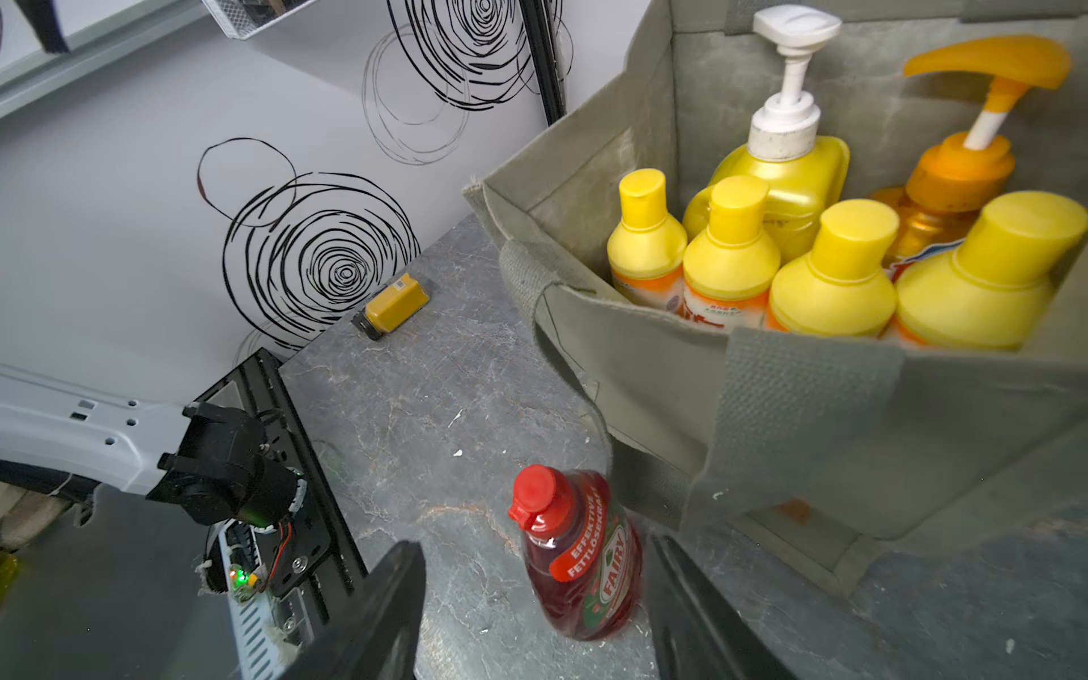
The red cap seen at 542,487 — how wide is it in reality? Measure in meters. 0.030 meters
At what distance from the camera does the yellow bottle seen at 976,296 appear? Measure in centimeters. 16.5 centimeters
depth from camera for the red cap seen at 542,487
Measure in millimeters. 174 millimeters
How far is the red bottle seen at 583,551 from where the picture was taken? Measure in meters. 0.192 meters
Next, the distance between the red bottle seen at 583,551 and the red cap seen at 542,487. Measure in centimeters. 4.6 centimeters
